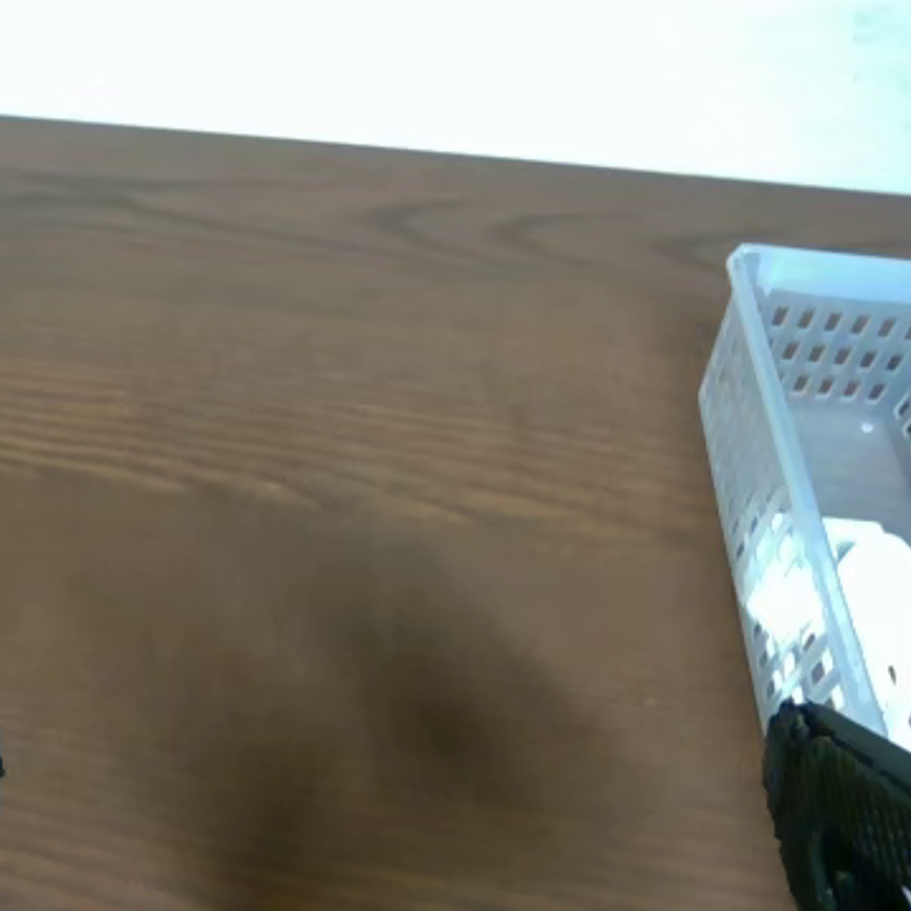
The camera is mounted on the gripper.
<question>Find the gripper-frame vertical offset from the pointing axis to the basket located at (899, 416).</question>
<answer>Move the gripper 9.8 centimeters down.</answer>
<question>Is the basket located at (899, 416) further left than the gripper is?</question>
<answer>nope</answer>
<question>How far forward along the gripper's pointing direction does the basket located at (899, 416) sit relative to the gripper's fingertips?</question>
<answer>That'd be 32.7 centimeters.</answer>
